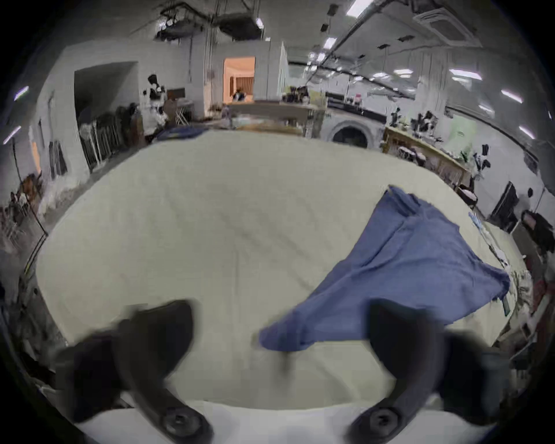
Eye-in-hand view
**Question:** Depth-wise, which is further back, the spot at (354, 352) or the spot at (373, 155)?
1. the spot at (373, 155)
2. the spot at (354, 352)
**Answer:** 1

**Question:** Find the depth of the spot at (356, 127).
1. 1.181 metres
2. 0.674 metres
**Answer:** 1

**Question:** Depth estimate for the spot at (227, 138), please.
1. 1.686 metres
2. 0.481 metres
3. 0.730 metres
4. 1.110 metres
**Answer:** 3

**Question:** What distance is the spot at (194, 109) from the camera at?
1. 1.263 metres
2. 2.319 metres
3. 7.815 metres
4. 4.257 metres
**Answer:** 4

